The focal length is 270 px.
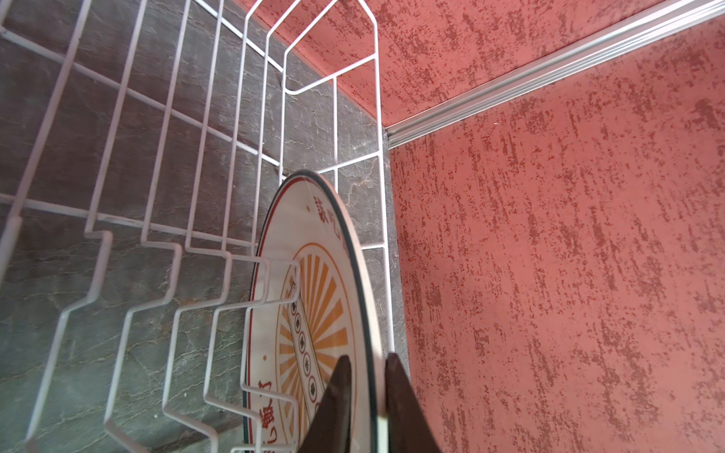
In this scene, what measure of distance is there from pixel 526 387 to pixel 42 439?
53.4cm

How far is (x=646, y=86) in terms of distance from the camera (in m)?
0.39

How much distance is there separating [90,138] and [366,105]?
434 mm

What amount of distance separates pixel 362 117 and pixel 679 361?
548mm

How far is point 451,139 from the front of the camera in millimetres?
556

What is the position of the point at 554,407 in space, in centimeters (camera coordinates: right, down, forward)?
(29.0, 25.3, 41.2)

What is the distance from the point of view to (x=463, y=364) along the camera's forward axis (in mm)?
493

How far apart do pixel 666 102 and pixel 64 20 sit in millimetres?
660

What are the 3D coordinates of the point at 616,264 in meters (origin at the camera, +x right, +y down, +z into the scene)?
(0.367, 0.050, 0.390)

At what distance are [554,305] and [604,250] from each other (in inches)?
4.04

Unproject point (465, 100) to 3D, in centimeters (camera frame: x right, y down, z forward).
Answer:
(20.1, -23.0, 51.9)

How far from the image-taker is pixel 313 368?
0.487 feet

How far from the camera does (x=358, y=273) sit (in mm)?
93

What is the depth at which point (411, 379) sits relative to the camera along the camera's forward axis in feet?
1.79

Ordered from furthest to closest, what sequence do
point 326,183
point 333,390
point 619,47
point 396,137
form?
point 396,137
point 619,47
point 326,183
point 333,390

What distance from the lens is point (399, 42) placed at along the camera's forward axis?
0.39 meters

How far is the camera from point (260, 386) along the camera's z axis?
0.20 meters

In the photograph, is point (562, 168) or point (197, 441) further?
point (562, 168)

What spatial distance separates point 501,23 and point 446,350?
50.7 cm

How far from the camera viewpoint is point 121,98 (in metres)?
0.18

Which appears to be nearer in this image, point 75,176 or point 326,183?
point 326,183

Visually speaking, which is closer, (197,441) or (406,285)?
(197,441)

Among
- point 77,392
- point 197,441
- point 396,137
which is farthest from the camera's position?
point 396,137
